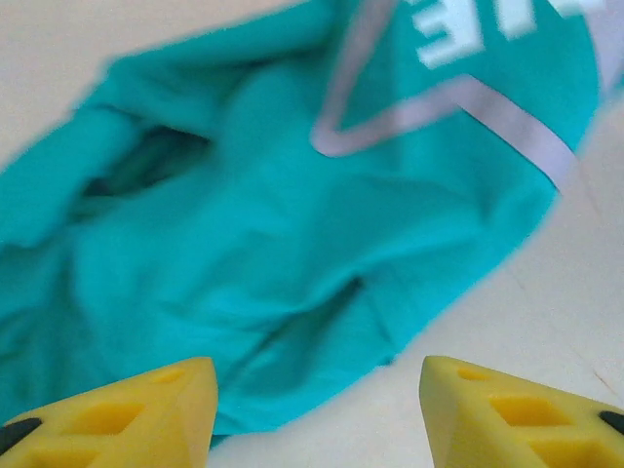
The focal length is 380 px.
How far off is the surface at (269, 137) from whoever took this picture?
about 0.170 meters
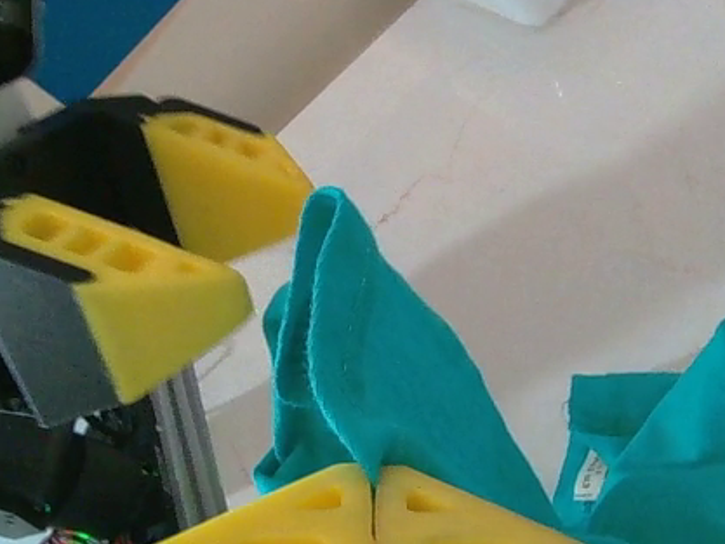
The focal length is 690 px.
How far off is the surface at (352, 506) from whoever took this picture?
about 0.078 meters
